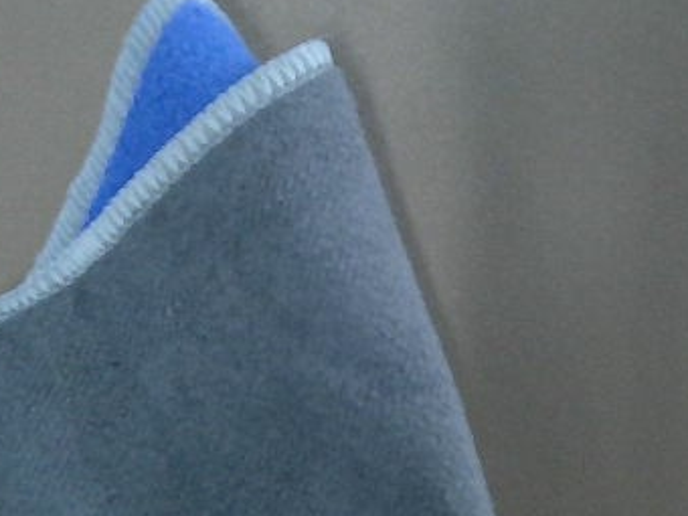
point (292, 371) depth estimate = 7.0 in
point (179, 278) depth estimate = 7.3 in
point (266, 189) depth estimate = 7.2 in
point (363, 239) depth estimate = 7.1 in
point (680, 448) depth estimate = 7.1 in
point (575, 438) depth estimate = 7.2 in
